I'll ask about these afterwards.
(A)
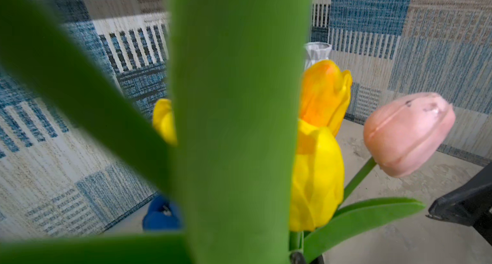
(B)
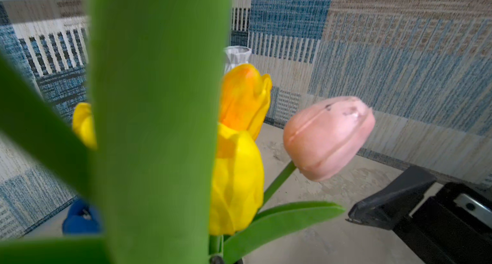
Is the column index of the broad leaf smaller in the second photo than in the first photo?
Yes.

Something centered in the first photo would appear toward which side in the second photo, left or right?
Left.

